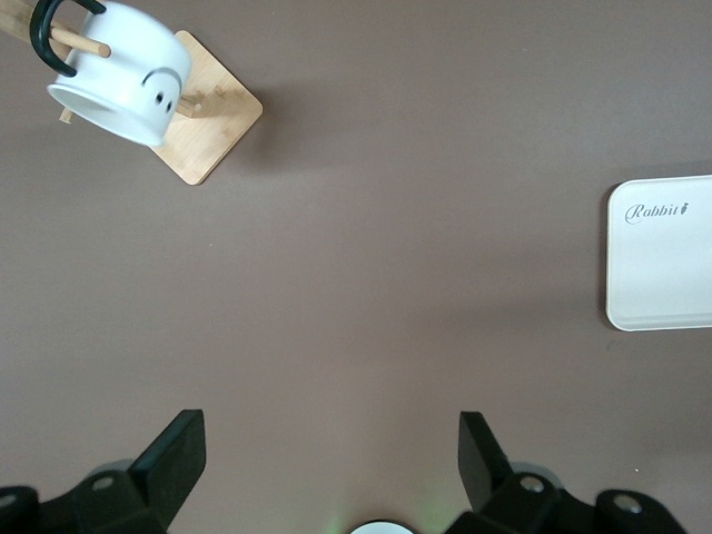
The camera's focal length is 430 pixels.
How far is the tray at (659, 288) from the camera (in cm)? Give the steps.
Real span ≈ 21.8 cm
Edges: (659, 179), (659, 328)
Span in pixels = 328 - 179 = 149 px
Depth = focal length × real span / span in pixels = 430 × 21.8 / 149 = 62.9 cm
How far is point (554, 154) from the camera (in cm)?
61.4
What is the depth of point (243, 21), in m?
0.61
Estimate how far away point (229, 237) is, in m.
0.65
